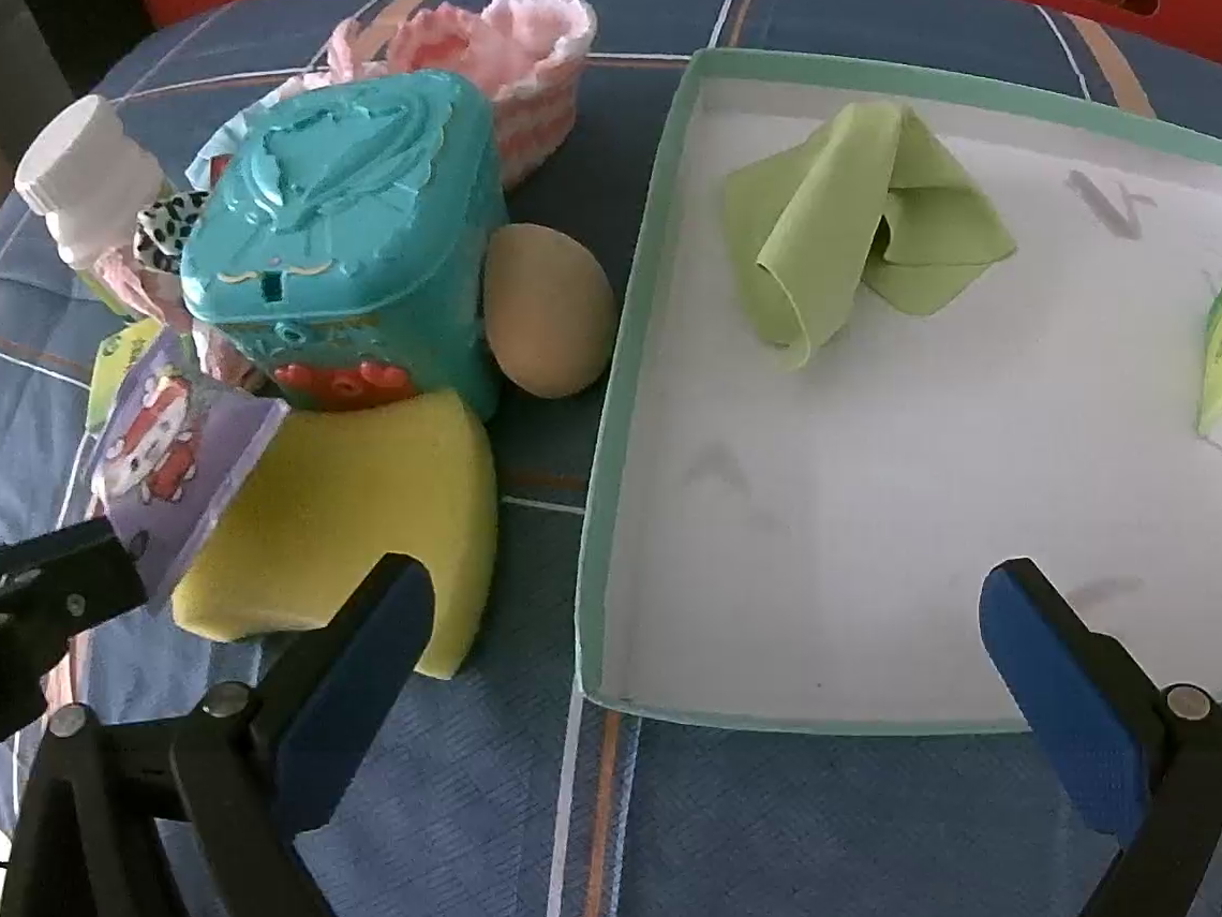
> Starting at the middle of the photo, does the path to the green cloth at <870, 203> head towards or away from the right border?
towards
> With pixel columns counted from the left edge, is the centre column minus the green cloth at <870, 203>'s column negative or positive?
negative
